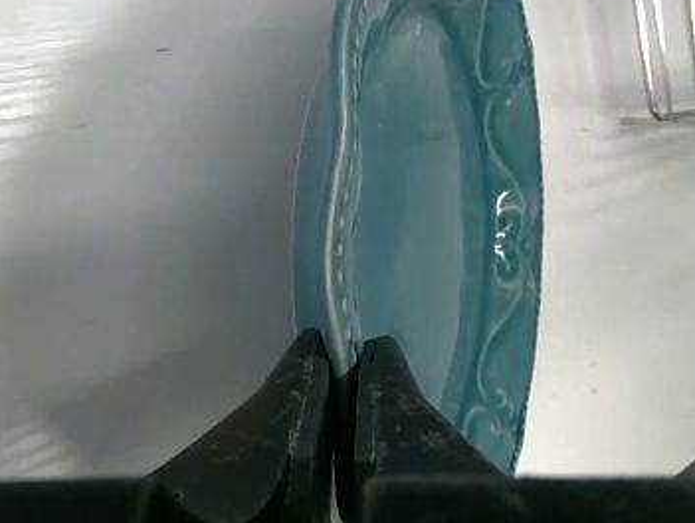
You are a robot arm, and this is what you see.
Input: How far does the camera sit from the spot at (551, 371)? Report lengths in centimeters. Just the number.
Output: 31.6
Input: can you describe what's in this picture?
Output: a dark gripper is closed around the edge of a glossy teal dish with raised swirl decorations, over a white surface with part of a clear object in the top right corner.
Input: The spot at (133, 434) further away than the spot at (480, 133)?
Output: No.
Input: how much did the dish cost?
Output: can't tell from the photo
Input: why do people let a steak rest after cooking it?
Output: resting helps the meat hold on to its juices when you cut it.
Input: Which has more distance from the camera: the spot at (270, 145) or the spot at (72, 179)?
Output: spot at (270, 145)
Input: What distance separates the teal scalloped plate at (438, 175) from the camera? Report lengths in centimeters. Just the number.
Output: 22.4
